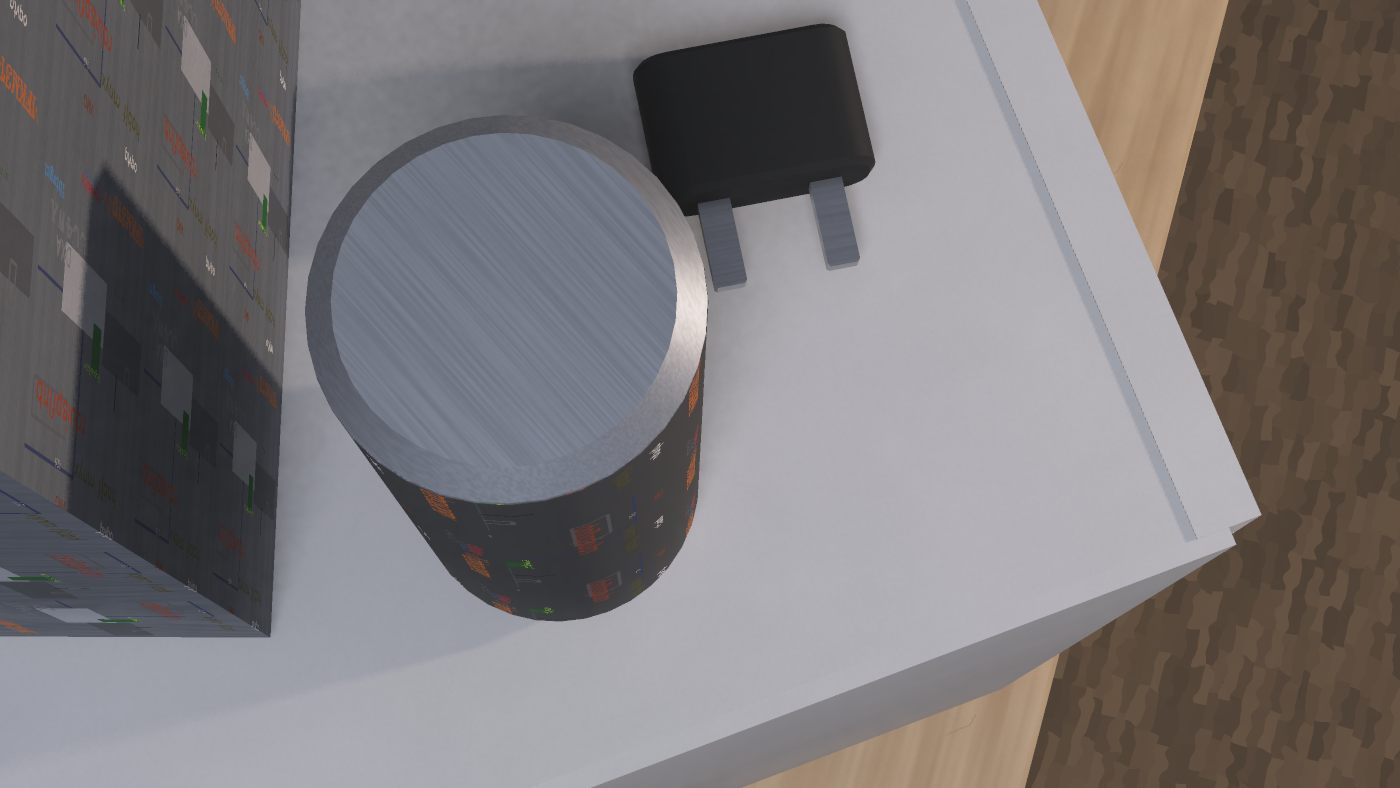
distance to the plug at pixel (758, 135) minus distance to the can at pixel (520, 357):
13 cm
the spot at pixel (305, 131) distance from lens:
43 cm
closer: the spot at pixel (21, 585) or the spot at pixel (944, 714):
the spot at pixel (21, 585)
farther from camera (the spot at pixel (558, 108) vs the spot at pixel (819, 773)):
the spot at pixel (819, 773)
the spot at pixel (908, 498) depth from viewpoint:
41 cm
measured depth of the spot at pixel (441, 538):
33 cm
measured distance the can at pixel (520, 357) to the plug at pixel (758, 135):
14 cm
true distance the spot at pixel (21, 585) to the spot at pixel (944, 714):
42 cm
